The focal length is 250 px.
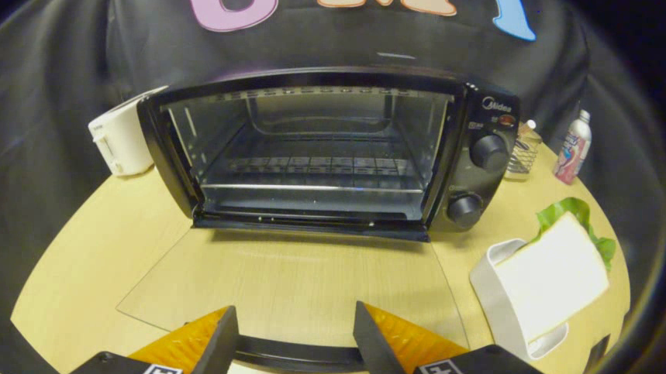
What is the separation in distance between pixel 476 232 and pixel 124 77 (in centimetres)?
107.8

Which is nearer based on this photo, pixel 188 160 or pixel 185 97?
pixel 185 97

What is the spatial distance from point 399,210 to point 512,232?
199 mm

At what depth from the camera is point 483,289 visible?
199mm

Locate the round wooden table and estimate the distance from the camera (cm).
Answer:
(109,258), 23.0 cm

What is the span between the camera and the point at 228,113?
12.02 inches

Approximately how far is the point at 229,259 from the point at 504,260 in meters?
0.31

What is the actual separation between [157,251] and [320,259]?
205 millimetres

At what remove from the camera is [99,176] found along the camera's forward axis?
0.61 meters

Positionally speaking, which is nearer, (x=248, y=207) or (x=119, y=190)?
(x=248, y=207)

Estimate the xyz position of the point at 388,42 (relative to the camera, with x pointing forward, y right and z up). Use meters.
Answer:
(0.539, 0.153, 0.424)

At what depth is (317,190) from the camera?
0.28 metres

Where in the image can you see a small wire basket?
(522, 153)

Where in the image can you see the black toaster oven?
[334,149]

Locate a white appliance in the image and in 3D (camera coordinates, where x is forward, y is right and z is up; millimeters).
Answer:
[125,138], at (351, -380, 121)

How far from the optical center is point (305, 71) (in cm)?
16.7

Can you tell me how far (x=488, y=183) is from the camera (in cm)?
21.4

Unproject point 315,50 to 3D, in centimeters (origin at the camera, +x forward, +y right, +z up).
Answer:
(57.4, -3.2, 41.2)

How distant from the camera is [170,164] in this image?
21.6 cm

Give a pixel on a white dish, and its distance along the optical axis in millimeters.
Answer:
[496, 288], 178 millimeters

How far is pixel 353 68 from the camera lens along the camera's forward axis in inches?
6.60

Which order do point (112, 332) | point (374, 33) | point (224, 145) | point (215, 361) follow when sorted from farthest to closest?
1. point (374, 33)
2. point (224, 145)
3. point (112, 332)
4. point (215, 361)
